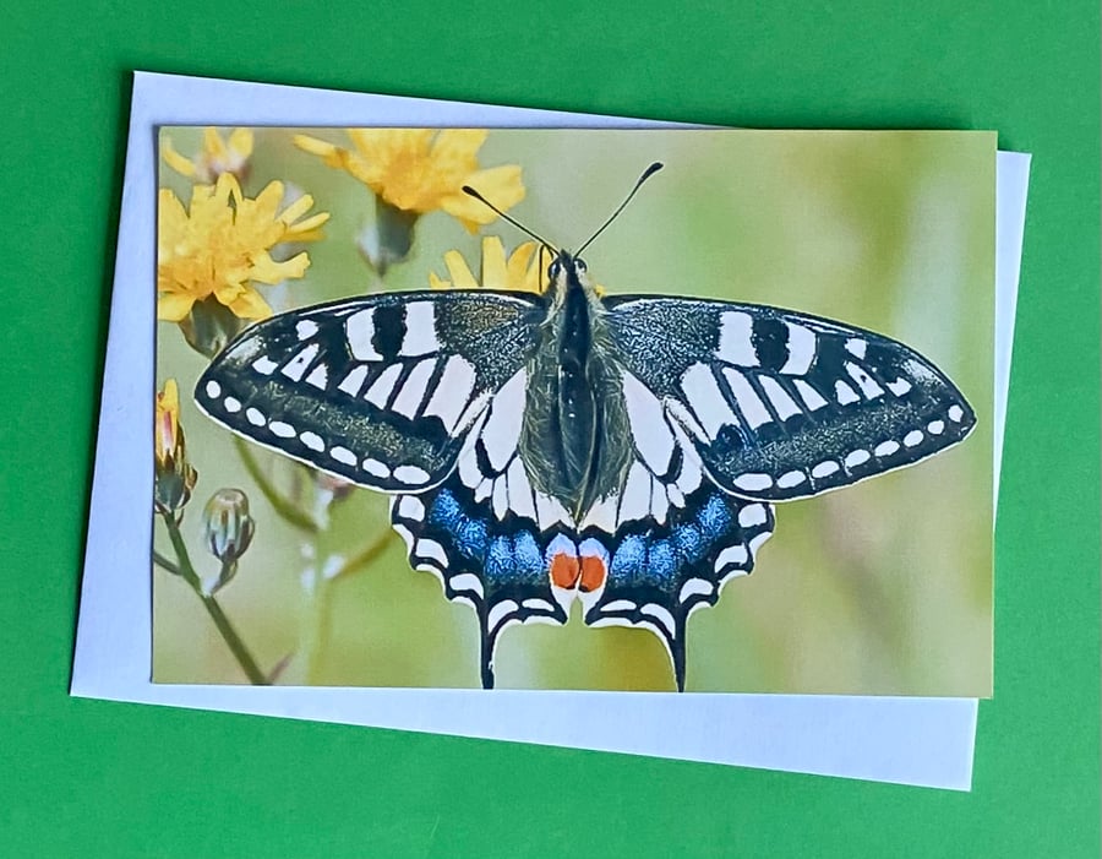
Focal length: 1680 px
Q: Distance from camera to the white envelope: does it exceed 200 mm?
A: yes
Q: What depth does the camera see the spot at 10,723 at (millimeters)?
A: ~301 mm
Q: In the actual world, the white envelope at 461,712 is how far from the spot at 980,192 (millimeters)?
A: ~131 mm
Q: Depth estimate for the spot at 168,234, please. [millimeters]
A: ~300 mm
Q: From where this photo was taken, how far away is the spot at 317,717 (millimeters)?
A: ~301 mm
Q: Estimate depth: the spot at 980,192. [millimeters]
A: ~300 mm
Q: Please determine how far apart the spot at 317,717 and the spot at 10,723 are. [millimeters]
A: ~55 mm
